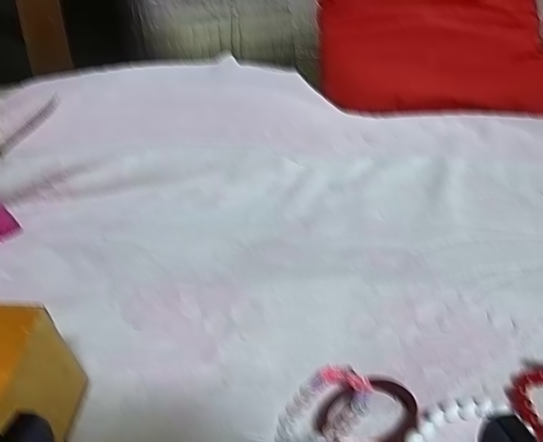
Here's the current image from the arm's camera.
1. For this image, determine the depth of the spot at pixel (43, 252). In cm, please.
Close to 42.6cm.
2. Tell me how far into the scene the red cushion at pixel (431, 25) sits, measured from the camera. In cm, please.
Roughly 73.9cm from the viewpoint.
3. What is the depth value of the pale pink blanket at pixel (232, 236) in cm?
Around 40.9cm.
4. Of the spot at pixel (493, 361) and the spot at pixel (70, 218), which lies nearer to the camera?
The spot at pixel (493, 361) is nearer.
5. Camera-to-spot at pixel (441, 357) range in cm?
Approximately 26.9cm.
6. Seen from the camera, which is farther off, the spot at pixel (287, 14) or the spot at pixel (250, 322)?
The more distant is the spot at pixel (287, 14).
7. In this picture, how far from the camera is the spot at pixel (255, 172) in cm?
I'd estimate 52.6cm.
